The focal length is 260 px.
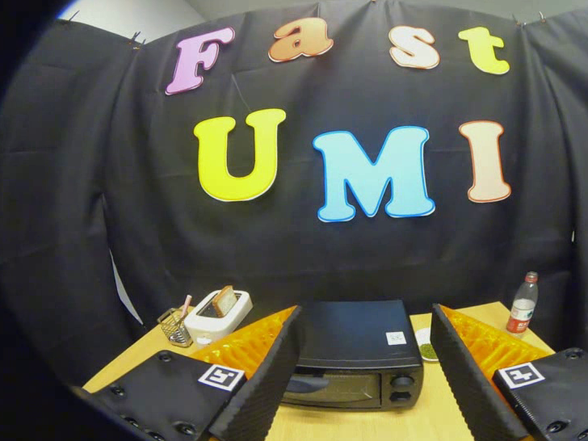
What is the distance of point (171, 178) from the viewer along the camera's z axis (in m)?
0.855

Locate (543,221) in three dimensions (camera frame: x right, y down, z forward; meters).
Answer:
(0.864, 0.026, 0.602)

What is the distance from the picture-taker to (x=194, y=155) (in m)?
0.833

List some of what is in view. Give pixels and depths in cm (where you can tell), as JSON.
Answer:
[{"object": "white toaster", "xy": [218, 314], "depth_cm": 54.6}, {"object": "small wire basket", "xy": [174, 326]}, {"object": "small white sticker", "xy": [396, 338], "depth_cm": 34.9}, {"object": "clear plastic bottle", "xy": [522, 305]}, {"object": "black toaster oven", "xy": [353, 356], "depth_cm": 32.8}]

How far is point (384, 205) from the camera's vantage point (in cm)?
74.6

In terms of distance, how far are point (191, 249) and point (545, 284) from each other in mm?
1306

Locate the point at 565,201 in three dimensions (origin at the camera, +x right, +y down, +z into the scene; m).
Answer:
(0.943, -0.058, 0.537)

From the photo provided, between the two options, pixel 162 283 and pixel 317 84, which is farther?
pixel 162 283

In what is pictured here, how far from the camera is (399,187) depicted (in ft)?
2.396

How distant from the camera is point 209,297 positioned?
61.9 centimetres

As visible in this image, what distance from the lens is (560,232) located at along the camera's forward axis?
1.843 ft

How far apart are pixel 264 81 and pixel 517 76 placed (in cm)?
99.3

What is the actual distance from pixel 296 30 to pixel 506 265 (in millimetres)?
1308

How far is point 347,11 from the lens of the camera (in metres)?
0.697

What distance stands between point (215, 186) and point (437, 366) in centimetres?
85.4

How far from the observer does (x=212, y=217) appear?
0.842 meters

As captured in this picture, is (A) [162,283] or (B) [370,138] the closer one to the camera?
(B) [370,138]
